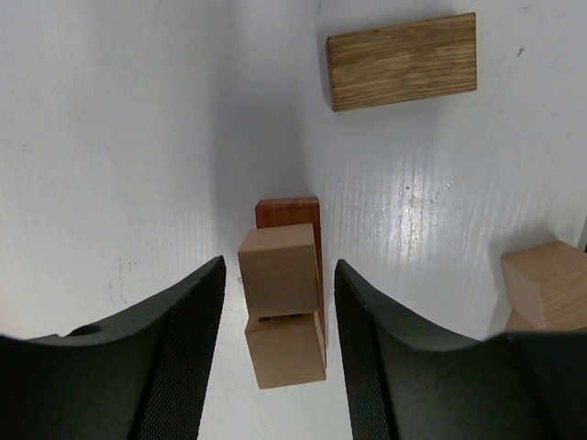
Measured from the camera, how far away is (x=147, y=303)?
0.094 meters

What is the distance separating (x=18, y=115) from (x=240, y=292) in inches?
5.39

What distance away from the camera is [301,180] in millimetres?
173

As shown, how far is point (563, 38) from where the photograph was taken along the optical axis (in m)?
0.152

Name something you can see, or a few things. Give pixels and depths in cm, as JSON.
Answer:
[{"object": "reddish-brown flat block", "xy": [289, 211], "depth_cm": 16.3}]

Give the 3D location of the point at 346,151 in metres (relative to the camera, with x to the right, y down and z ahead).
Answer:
(0.025, -0.033, 0.168)

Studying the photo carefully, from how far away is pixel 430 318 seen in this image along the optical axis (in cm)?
19.1

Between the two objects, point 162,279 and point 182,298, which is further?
point 162,279

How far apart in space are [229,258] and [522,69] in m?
0.161

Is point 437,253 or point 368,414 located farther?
point 437,253

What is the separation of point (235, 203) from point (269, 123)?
0.042 meters

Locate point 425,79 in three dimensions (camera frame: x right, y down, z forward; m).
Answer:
(0.054, -0.058, 0.145)

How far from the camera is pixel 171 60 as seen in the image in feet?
0.523

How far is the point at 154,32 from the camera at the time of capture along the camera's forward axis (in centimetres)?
15.6

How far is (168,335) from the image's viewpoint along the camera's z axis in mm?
84

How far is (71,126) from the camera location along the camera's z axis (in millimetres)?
169

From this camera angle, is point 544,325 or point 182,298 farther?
point 544,325

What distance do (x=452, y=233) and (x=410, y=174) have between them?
3.7 centimetres
